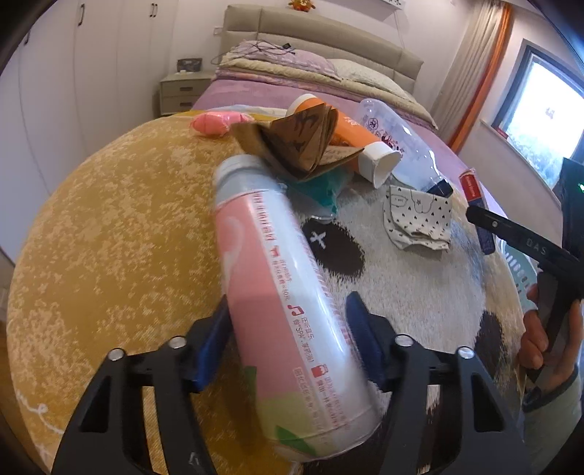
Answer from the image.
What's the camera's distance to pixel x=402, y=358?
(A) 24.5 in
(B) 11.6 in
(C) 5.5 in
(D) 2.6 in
(D)
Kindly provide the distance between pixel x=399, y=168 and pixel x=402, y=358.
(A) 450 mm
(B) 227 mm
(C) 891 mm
(B)
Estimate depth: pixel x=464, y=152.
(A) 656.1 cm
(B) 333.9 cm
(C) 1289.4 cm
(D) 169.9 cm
(D)
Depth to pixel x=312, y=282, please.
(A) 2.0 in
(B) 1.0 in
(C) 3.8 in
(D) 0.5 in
(C)
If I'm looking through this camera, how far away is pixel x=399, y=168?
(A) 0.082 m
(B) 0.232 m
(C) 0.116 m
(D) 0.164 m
(B)
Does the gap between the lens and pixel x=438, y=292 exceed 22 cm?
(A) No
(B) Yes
(A)
